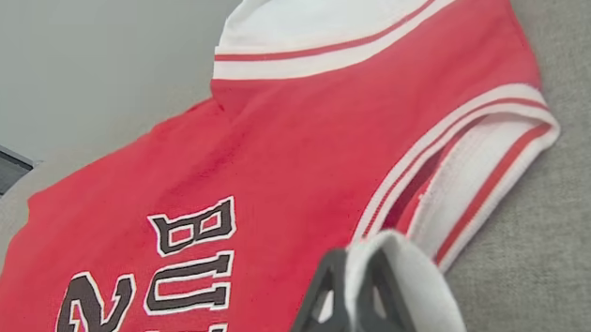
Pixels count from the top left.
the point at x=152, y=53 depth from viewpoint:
0.752 m
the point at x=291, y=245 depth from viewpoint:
0.183 m
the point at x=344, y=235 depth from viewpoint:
0.164 m
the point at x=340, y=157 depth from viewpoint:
0.189 m
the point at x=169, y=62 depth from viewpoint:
0.759 m
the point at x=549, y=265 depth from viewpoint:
0.119 m
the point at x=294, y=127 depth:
0.220 m
